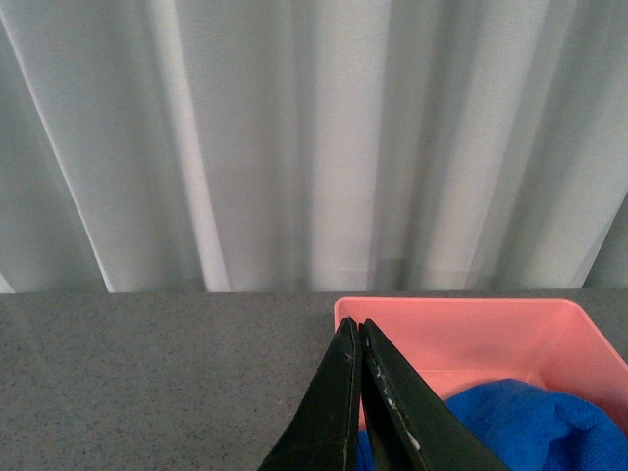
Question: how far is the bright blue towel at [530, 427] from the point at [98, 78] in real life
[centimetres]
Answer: Approx. 52 cm.

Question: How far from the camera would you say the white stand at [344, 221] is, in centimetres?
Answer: I'd need a view that shows the white stand, and this one doesn't.

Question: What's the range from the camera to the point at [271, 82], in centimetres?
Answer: Approx. 42 cm.

